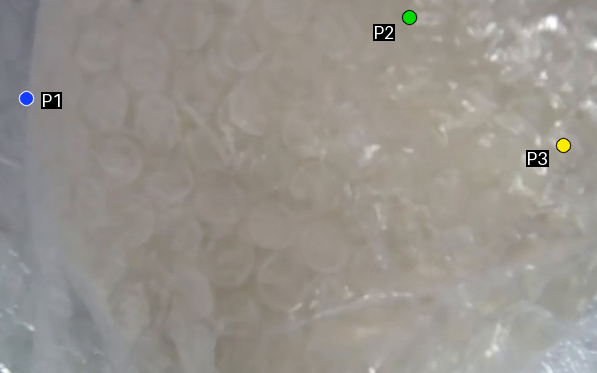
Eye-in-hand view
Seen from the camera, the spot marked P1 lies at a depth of 10 cm.
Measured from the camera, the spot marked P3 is 10 cm away.
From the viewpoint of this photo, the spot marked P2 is 8 cm away.
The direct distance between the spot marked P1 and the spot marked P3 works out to 13 cm.
